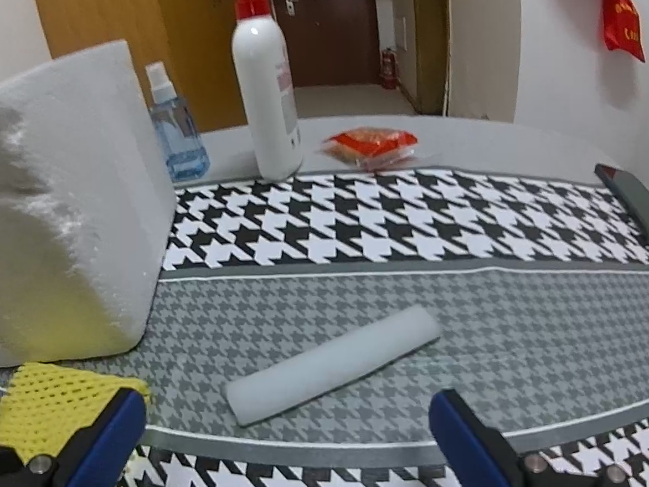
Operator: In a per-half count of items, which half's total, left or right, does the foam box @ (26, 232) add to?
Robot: Left
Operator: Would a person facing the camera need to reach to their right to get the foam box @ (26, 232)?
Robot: Yes
